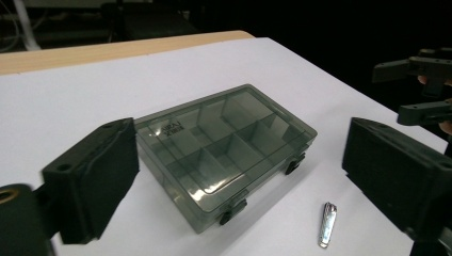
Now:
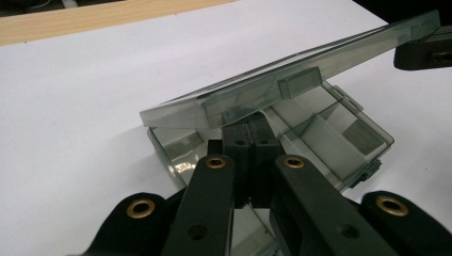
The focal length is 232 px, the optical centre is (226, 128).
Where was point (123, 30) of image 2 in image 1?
[104, 65]
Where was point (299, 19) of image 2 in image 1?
[246, 60]
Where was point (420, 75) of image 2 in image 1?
[338, 99]
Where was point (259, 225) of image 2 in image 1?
[221, 201]
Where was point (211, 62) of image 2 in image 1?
[178, 89]
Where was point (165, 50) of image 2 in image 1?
[141, 81]
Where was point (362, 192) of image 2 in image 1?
[297, 177]
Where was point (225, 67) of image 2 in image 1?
[190, 93]
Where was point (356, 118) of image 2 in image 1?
[288, 125]
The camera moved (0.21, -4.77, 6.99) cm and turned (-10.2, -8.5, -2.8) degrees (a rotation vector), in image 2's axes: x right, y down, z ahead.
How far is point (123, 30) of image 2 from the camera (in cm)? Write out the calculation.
Same point in image 1: (104, 65)
Lens distortion: small
With the camera's turn undone = (104, 65) rotated by (10.2, 8.5, 2.8) degrees = (143, 18)
Disparity in x = 143 − 123 = 20 px
Pixels from centre = 143 − 226 = -83 px
Depth = (focal length × move right − pixels from centre × move ahead) / disparity = (232 × 0.21 − (-83) × 6.99) / 20 = (48.72 − (-580.17)) / 20 = 628.89 / 20 = 31.4 cm
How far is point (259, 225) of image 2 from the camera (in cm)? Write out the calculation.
Same point in image 1: (221, 201)
Lens distortion: small
With the camera's turn undone = (221, 201) rotated by (10.2, 8.5, 2.8) degrees = (253, 158)
Disparity in y = 158 − 225 = -67 px
Pixels from centre = 158 − 128 = 30 px
Depth = (focal length × move down − pixels from centre × move ahead) / disparity = (232 × (-4.77) − 30 × 6.99) / (-67) = (-1106.64 − 209.7) / (-67) = -1316.34 / (-67) = 19.6 cm
